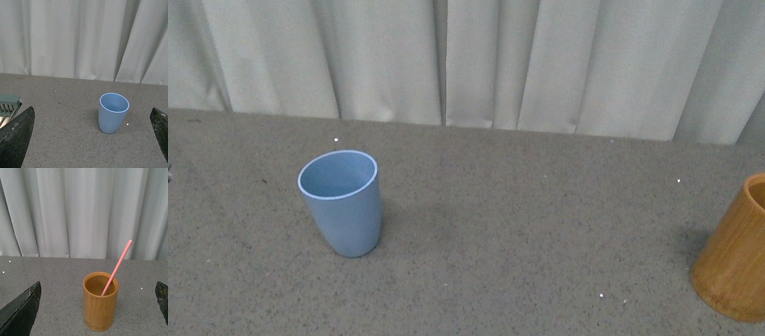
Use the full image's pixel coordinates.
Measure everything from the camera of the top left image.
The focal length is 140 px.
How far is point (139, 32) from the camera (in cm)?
51.8
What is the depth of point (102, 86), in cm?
61.5
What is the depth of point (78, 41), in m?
0.568
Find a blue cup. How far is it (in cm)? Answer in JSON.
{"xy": [113, 112], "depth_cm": 33.8}
